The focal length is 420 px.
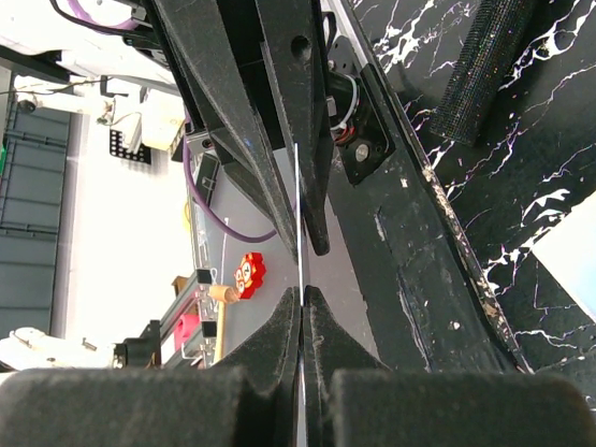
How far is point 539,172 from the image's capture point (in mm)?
304

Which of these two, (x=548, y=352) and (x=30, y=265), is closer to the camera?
(x=548, y=352)

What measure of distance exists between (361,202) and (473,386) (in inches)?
17.42

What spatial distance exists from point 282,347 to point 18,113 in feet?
9.892

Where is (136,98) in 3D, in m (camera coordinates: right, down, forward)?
(-0.487, -0.378, 1.295)

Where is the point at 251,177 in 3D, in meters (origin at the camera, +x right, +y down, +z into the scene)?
(-0.022, -0.022, 0.204)

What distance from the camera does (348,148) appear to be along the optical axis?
49.8 centimetres

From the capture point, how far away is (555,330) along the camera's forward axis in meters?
0.278

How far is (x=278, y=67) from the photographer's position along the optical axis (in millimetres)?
160

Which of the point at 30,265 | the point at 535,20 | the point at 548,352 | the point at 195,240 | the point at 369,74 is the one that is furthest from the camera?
the point at 30,265

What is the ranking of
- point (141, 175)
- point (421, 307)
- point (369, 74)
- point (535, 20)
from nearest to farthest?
point (535, 20) < point (421, 307) < point (369, 74) < point (141, 175)

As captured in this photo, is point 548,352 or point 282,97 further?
point 548,352

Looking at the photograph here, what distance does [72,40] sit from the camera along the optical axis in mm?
378

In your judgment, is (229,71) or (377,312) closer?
(229,71)

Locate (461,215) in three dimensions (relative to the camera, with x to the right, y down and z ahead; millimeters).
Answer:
(140, -7, 357)

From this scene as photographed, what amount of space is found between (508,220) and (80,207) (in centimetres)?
248.8

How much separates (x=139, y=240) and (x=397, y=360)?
2.296 meters

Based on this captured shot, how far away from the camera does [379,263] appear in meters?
0.432

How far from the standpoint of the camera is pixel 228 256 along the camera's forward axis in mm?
762

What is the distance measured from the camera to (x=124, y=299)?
222.5 centimetres

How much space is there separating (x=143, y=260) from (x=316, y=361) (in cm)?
248.9

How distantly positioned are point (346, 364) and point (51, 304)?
232.1cm

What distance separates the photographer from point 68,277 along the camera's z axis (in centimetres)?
213.7
